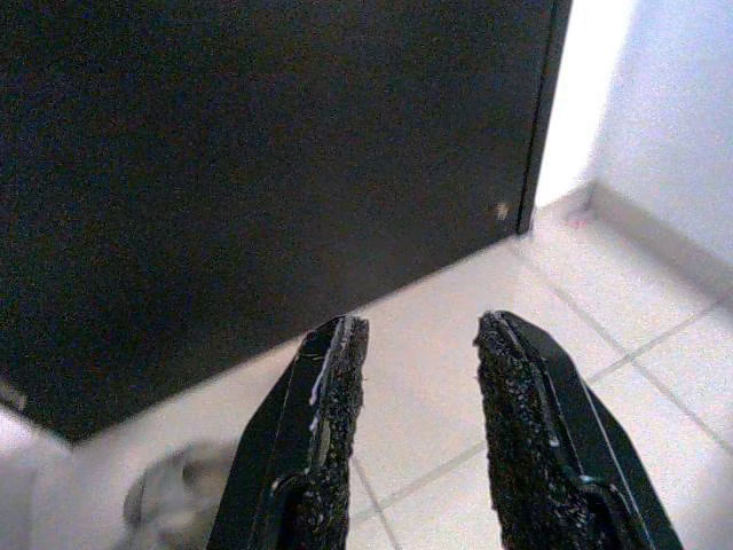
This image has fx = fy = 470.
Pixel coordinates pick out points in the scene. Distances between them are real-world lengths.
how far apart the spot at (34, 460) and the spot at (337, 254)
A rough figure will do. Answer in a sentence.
My estimate is 65 centimeters.

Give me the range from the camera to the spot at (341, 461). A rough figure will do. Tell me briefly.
Depth: 8 centimeters.

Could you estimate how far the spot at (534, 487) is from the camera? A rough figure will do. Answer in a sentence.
It's 7 centimeters away.

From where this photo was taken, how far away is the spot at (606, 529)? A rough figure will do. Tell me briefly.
Roughly 6 centimeters from the viewpoint.

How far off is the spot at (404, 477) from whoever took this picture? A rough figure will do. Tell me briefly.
Roughly 81 centimeters from the viewpoint.

